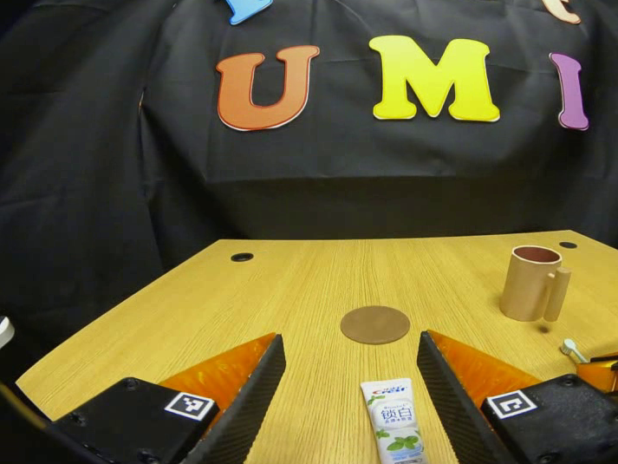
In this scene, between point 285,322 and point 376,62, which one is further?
point 376,62

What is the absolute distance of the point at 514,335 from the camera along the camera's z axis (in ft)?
0.814

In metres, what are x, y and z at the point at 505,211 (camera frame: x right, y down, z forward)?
(0.521, -0.061, 0.603)

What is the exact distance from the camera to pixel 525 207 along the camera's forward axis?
587 mm

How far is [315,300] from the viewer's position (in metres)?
0.406

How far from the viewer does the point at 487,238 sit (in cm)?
60.4

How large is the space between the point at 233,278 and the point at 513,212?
0.715 metres

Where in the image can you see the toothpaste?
(397, 448)

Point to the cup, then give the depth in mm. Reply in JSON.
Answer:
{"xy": [534, 283], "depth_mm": 249}

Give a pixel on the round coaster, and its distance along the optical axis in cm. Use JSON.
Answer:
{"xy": [374, 324], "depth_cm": 32.8}

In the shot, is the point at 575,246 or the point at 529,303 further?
the point at 575,246

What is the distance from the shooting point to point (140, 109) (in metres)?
0.620

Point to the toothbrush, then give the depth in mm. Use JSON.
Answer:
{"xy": [572, 350], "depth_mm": 176}

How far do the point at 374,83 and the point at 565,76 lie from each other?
610 millimetres

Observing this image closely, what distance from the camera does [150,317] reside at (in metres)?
0.355

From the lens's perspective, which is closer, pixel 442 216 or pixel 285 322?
pixel 285 322

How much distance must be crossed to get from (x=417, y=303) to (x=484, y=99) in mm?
613

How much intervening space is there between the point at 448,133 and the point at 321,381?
65.3 centimetres

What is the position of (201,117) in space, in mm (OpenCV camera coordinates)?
(-297, -335, 641)

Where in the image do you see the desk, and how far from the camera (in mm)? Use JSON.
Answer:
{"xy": [315, 279], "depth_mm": 480}

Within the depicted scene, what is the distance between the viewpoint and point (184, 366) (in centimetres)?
25.9

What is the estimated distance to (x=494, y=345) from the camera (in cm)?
24.3
